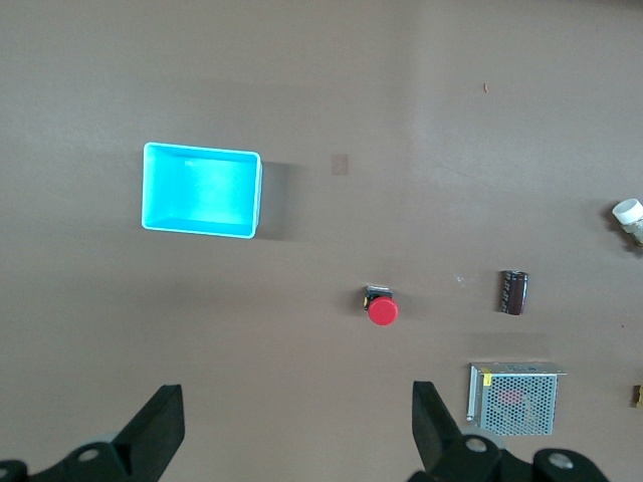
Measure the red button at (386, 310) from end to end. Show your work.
Real span ~ 4.0 cm
Edges: (368, 310), (398, 310)
Span in pixels = 398 - 368 = 30 px
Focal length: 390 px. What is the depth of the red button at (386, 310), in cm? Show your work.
Depth = focal length * real span / span in pixels = 390 * 4.0 / 30 = 52.0 cm
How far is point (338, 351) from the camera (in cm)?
59.5
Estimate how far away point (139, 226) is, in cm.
56.4
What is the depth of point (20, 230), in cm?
56.2
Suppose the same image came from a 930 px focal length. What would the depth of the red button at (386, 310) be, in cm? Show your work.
Depth = focal length * real span / span in pixels = 930 * 4.0 / 30 = 124.0 cm
